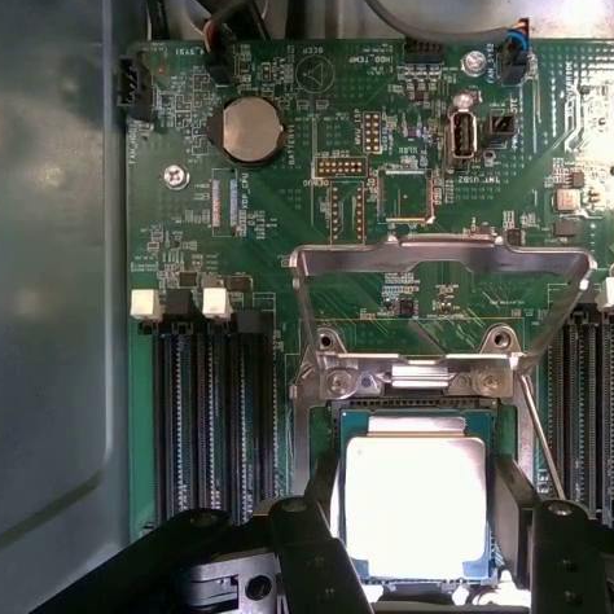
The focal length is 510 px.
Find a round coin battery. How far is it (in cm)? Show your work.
Location: (250, 128)
Endpoints: (232, 98), (259, 164)
Size in the image = √((259 − 232)² + (164 − 98)²) = 71 px
Actual size ≈ 2.2 cm
Distance from the camera = focal length × actual size ÷ size in the image = 510 × 2.2 ÷ 71 = 15.8 cm
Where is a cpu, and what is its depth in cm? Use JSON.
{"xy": [416, 504], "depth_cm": 15.3}
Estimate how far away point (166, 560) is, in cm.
8.2
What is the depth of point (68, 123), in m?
0.14
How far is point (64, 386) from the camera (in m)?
0.13
